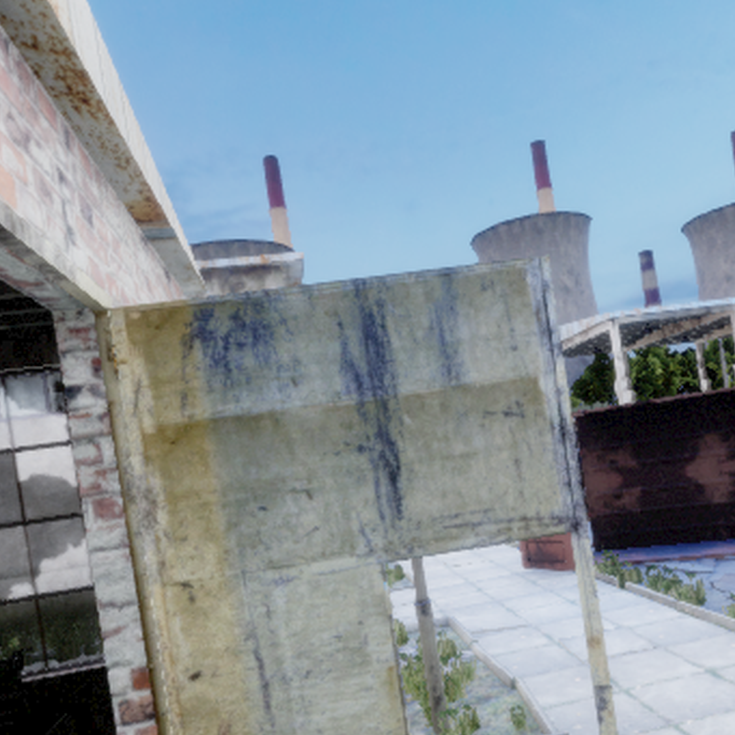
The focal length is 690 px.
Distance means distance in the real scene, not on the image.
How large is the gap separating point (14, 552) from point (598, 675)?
52.5 ft

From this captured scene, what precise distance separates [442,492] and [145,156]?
10.6 ft

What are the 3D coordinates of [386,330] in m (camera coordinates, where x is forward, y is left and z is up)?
(4.38, -0.14, 0.20)

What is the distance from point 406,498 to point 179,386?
5.04ft

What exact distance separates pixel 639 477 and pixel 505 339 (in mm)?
10923

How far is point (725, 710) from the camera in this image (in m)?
5.85

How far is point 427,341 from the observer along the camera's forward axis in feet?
14.3

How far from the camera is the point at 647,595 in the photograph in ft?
33.2

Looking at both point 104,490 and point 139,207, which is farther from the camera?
point 139,207

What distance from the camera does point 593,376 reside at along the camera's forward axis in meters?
62.5

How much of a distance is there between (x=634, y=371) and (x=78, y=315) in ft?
217

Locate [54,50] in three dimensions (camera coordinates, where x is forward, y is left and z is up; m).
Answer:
(3.69, 1.46, 1.48)

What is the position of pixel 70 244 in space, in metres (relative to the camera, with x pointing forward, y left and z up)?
(3.92, 1.54, 0.61)

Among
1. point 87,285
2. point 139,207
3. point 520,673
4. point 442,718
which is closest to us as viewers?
point 87,285

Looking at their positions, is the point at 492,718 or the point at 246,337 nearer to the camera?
the point at 246,337

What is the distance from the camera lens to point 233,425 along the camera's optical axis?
14.1 ft

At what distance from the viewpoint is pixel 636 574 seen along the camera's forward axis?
11107mm

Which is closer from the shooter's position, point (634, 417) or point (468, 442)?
point (468, 442)

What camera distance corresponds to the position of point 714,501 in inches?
519

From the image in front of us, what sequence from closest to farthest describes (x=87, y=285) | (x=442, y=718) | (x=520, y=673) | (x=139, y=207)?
(x=87, y=285) → (x=139, y=207) → (x=442, y=718) → (x=520, y=673)

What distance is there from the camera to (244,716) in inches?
160

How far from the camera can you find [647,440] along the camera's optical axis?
1382cm

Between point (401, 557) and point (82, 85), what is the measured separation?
10.3 ft
